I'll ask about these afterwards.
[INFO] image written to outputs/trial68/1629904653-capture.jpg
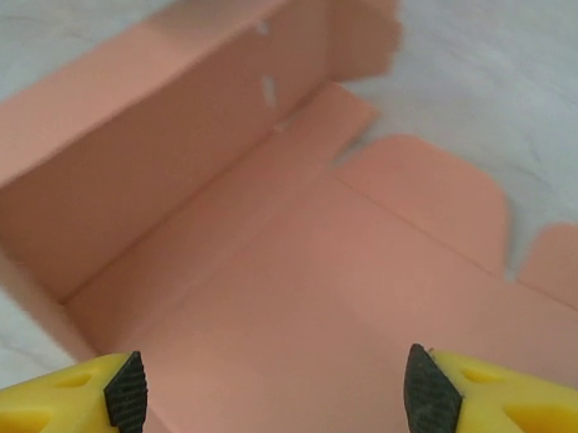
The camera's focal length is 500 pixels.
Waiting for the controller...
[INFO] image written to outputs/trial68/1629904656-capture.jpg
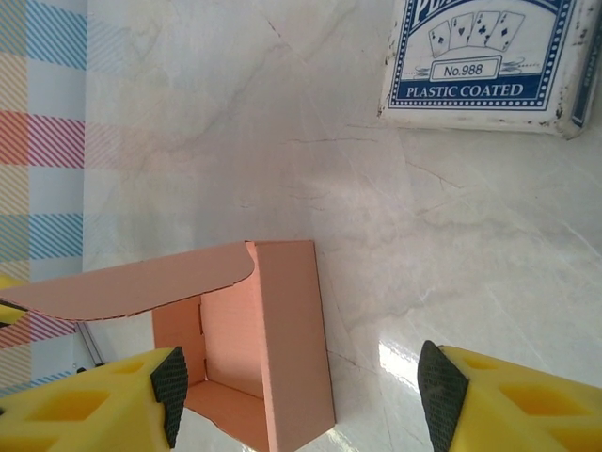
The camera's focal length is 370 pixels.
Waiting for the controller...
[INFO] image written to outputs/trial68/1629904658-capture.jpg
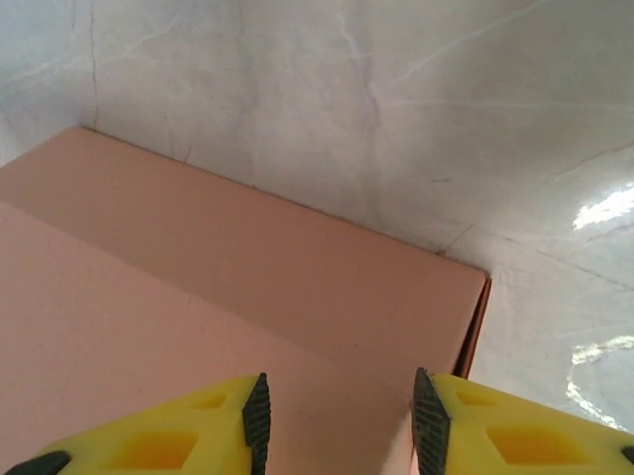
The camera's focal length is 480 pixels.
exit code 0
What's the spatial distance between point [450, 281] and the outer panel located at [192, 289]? 63 millimeters
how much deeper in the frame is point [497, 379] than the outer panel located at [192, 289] 32 millimeters
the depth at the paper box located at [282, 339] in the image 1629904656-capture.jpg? 180 millimeters
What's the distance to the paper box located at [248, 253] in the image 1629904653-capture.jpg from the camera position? 236 millimeters
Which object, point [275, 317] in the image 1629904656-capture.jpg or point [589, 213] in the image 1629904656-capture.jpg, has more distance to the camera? point [275, 317] in the image 1629904656-capture.jpg
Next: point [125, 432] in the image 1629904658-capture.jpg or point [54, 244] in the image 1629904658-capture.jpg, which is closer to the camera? point [125, 432] in the image 1629904658-capture.jpg
